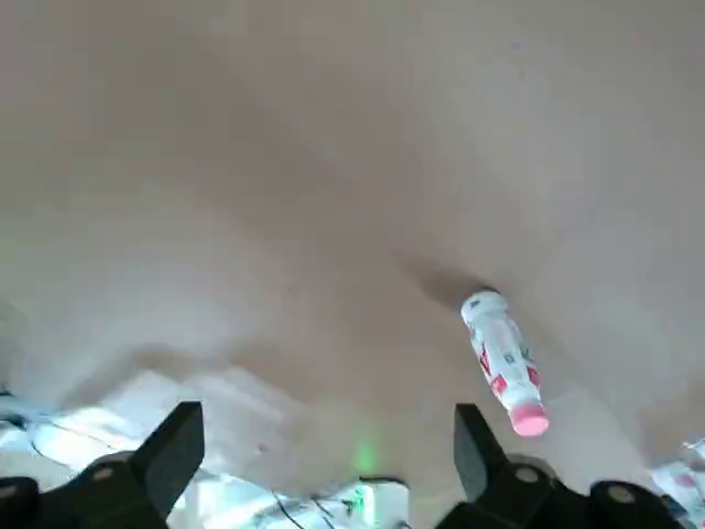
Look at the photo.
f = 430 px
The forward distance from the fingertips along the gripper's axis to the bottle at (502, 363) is 37.5 centimeters.
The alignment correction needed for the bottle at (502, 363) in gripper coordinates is 19.0 centimeters right and 11.4 centimeters down.
